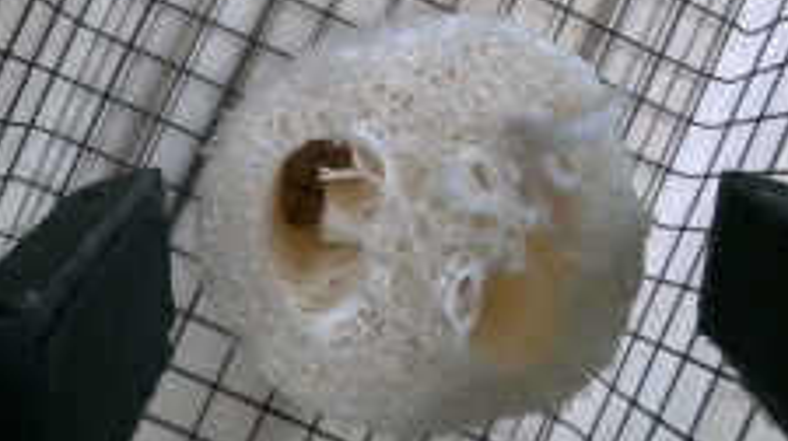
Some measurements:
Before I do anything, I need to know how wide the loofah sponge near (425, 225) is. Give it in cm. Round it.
6 cm
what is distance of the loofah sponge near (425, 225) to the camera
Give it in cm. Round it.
10 cm
